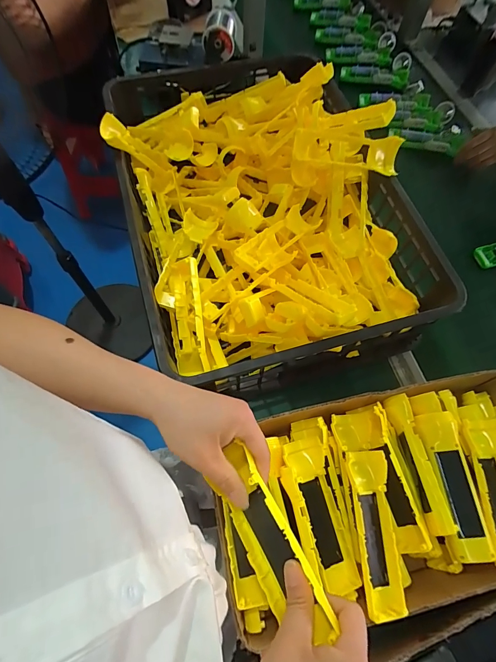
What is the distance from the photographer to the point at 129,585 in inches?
7.57

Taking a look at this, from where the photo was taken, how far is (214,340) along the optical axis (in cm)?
47.8

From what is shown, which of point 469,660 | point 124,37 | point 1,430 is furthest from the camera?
point 124,37

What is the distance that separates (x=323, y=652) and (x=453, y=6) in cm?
173.2

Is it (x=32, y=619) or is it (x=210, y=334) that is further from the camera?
(x=210, y=334)

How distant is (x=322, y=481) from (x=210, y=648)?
22.1 cm

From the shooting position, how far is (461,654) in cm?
36.1

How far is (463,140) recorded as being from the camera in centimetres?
78.6

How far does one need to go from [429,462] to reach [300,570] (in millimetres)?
242

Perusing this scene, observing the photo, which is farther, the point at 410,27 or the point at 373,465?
the point at 410,27

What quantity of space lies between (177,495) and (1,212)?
57.01 inches

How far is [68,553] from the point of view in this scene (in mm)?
180

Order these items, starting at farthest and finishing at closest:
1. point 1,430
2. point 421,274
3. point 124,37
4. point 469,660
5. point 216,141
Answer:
point 124,37 > point 216,141 > point 421,274 > point 469,660 > point 1,430

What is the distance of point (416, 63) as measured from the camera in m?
0.96

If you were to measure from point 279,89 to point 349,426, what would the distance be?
621mm

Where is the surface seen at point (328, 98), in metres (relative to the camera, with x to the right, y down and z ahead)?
(0.159, -0.460, 0.694)

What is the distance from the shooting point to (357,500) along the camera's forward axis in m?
0.40

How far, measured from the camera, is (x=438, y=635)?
1.176ft

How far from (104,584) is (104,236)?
1575 millimetres

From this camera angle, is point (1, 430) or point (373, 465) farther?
point (373, 465)

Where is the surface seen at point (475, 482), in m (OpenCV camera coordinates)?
(0.276, 0.185, 0.426)

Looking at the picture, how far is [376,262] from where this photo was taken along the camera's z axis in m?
0.56

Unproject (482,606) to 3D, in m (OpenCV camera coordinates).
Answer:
(0.249, 0.292, 0.371)
